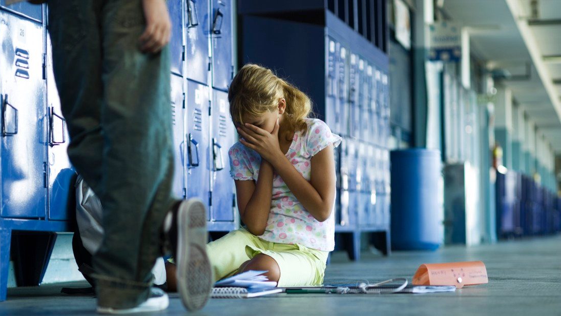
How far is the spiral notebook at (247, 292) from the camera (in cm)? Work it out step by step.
Edge pixels: (211, 292), (281, 292)
Real size ≈ 22.6 cm
Size in the image = 281 − 211 = 70 px
Focal length ≈ 790 px
Depth = focal length × real size ÷ size in the image = 790 × 22.6 ÷ 70 = 255.1 cm
